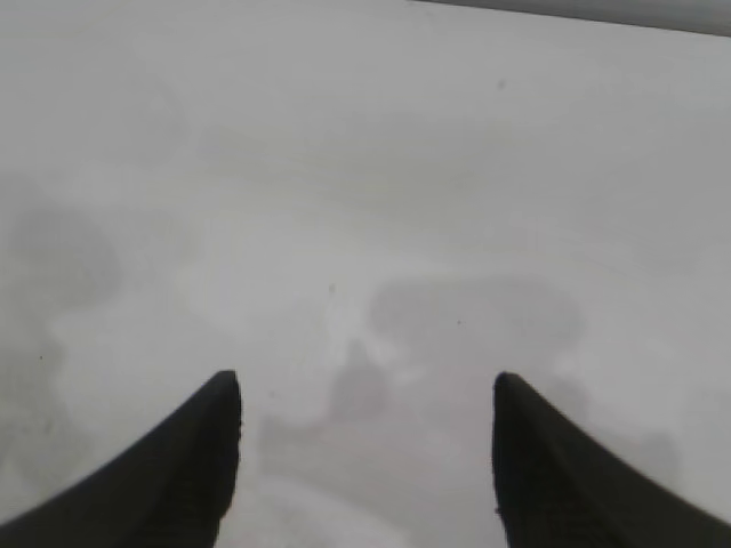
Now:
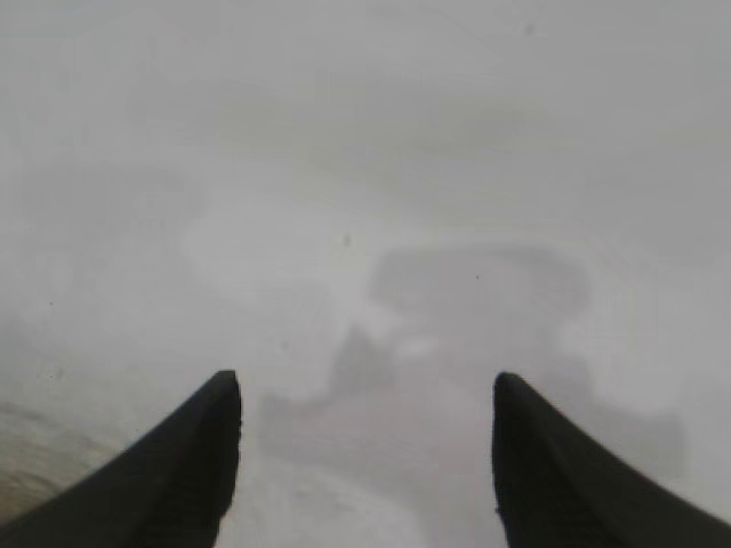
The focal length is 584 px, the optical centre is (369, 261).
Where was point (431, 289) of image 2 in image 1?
[425, 313]
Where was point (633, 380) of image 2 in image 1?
[623, 404]
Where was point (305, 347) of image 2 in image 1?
[302, 370]
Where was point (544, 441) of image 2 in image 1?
on the gripper
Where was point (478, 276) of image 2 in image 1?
[471, 301]
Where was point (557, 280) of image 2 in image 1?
[548, 305]
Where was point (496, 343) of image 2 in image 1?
[489, 366]
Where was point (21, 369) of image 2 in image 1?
out of view
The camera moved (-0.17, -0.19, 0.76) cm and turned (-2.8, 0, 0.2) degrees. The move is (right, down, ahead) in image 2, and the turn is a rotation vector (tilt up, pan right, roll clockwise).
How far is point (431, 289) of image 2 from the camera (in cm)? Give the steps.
Same point in image 1: (425, 313)
Lens distortion: small
Without the rotation = (425, 313) rotated by (2.8, 0, -0.2) degrees = (425, 284)
Parallax in x = 425 − 431 = -6 px, too small to triangulate
Depth by eye ≈ 27.6 cm
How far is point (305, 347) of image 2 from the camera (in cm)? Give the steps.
Same point in image 1: (302, 370)
Lens distortion: small
Without the rotation = (302, 370) rotated by (2.8, 0, -0.2) degrees = (303, 341)
Parallax in y = 341 − 347 = -6 px, too small to triangulate
Depth by eye ≈ 27.6 cm
